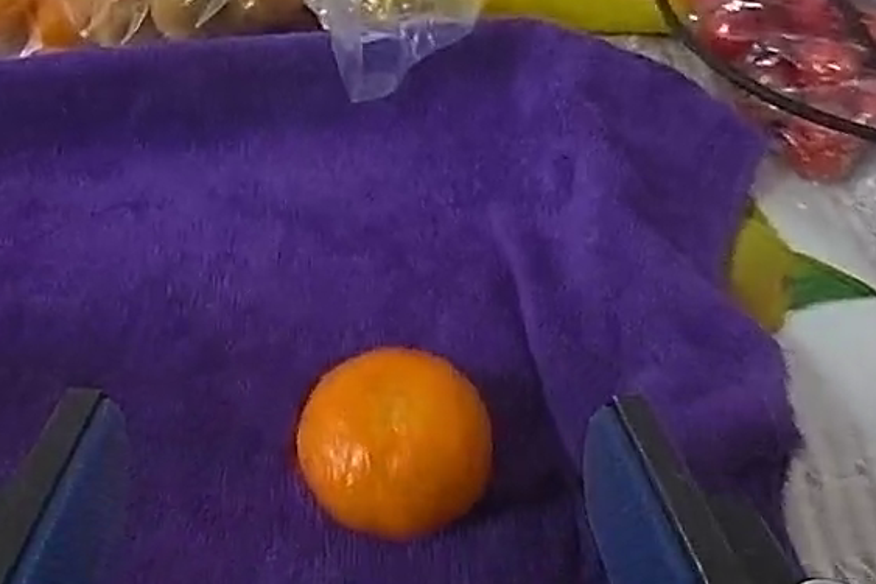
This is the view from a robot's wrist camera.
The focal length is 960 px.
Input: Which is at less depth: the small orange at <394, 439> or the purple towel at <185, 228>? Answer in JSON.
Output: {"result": "small orange"}
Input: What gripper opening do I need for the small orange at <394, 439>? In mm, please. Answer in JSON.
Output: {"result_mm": 41}
